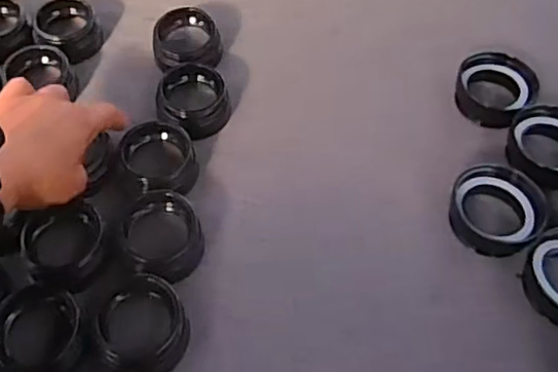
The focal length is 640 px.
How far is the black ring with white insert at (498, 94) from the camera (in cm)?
57.4
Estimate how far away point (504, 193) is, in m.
0.47
